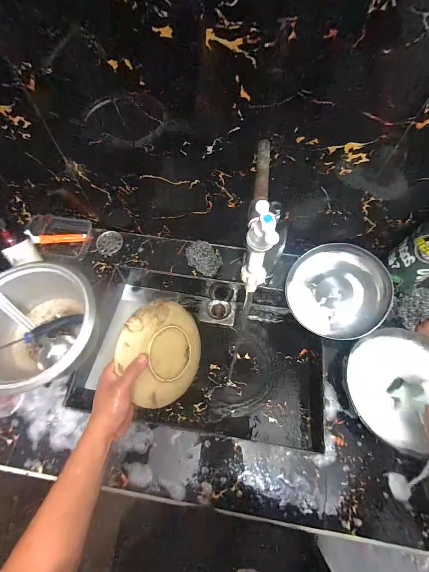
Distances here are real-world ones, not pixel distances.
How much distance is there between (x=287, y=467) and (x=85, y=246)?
0.69 m

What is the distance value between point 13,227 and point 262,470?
792 mm

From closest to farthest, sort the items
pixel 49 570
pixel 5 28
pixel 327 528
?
pixel 49 570
pixel 327 528
pixel 5 28

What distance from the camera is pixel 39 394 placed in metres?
0.56

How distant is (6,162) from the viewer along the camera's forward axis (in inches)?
24.46

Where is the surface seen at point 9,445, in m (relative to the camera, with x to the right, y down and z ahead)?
(-0.397, 0.310, 0.522)

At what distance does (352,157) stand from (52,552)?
26.77 inches

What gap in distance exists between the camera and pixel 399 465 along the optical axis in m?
0.49

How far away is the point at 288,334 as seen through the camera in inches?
28.94

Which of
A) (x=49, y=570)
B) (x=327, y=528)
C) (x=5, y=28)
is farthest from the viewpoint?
(x=5, y=28)

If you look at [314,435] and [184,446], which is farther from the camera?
[314,435]

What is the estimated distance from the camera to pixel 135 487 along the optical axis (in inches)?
19.47

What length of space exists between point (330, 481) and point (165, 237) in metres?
0.65

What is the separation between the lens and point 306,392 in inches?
25.40

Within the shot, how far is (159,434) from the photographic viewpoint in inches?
20.91

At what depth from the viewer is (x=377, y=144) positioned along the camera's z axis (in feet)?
1.82

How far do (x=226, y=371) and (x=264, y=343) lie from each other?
12.7 cm

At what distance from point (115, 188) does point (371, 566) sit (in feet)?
3.97

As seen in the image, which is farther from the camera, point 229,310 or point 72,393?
point 229,310

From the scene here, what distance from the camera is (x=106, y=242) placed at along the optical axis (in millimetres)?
725

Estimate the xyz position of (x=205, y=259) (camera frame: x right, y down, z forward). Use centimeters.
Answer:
(-2.3, -6.7, 67.0)

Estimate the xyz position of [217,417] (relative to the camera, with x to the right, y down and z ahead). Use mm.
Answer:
(6, 302, 619)

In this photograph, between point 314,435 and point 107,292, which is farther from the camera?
point 107,292
